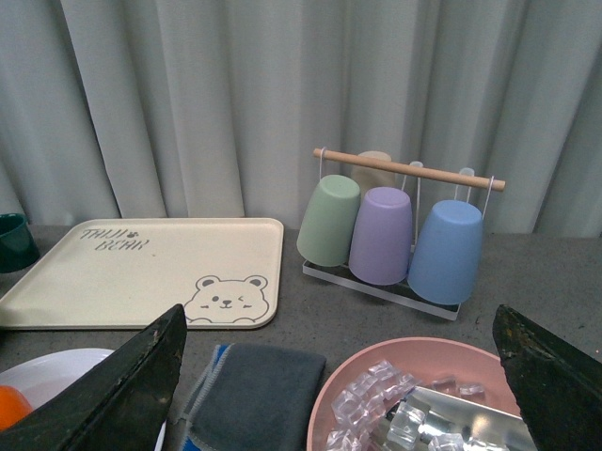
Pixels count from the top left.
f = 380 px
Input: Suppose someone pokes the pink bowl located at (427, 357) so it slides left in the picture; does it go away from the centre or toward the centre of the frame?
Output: Toward the centre.
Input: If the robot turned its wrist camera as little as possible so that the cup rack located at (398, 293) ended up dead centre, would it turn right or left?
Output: Right.
